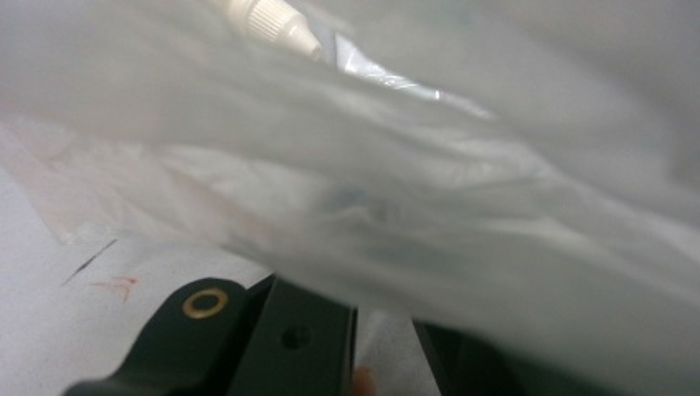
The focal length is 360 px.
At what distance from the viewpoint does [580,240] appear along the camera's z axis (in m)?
0.09

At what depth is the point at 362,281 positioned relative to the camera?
8.0 cm

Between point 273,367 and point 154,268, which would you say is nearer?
point 273,367

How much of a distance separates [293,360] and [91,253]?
62mm

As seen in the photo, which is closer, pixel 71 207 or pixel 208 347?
pixel 208 347

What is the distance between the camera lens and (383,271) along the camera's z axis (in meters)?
0.08

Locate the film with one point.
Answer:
(413, 205)

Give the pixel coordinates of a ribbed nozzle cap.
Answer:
(273,20)

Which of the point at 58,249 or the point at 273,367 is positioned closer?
the point at 273,367

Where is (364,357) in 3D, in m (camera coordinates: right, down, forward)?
(0.003, 0.031, 0.070)

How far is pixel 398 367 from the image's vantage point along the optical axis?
6.9 cm

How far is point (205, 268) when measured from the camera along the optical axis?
0.08 metres

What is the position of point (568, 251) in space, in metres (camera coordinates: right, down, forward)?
(0.054, 0.013, 0.087)

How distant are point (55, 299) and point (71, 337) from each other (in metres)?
0.01

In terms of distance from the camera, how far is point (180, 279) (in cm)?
7.6

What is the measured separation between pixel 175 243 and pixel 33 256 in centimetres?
3.0

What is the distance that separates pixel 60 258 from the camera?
77mm

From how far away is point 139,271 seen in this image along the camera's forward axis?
0.08m
